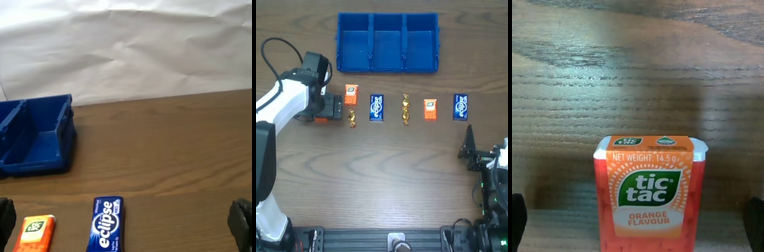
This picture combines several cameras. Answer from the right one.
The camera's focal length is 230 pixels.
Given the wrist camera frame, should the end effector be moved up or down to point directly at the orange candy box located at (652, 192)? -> up
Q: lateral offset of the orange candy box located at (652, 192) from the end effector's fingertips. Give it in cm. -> right by 0.8 cm
